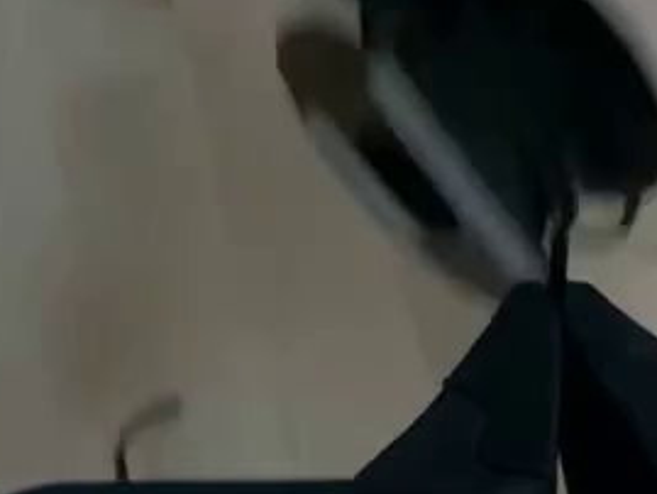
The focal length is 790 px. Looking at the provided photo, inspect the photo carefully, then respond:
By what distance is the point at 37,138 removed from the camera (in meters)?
0.259

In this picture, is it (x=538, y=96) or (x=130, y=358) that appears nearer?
(x=538, y=96)

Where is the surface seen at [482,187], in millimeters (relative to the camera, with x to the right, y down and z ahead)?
(28, -11, 141)

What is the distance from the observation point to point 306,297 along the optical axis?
239mm

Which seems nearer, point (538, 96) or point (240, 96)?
point (538, 96)

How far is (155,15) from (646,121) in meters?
0.192

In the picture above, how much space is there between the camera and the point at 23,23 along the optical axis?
27.7 centimetres

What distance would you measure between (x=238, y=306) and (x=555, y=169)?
12.2 centimetres

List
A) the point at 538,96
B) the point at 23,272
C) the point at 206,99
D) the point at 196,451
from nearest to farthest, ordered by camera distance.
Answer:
1. the point at 538,96
2. the point at 196,451
3. the point at 23,272
4. the point at 206,99

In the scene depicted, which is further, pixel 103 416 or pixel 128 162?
pixel 128 162

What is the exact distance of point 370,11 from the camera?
0.491 feet

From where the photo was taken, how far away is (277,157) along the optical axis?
0.846ft

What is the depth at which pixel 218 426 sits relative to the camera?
22.4 cm

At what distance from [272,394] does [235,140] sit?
82 millimetres

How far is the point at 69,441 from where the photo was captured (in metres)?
0.222

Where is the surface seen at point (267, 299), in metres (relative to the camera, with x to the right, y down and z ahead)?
(-0.016, 0.015, 0.238)

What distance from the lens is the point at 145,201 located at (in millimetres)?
251

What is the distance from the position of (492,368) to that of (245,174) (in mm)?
186

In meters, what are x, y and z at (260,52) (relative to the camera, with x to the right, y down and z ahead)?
(-0.023, -0.066, 0.275)

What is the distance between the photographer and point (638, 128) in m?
0.137

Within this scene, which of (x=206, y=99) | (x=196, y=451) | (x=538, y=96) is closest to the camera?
(x=538, y=96)

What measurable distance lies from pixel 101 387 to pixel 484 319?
0.106 metres

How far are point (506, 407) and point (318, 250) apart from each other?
17.7 centimetres
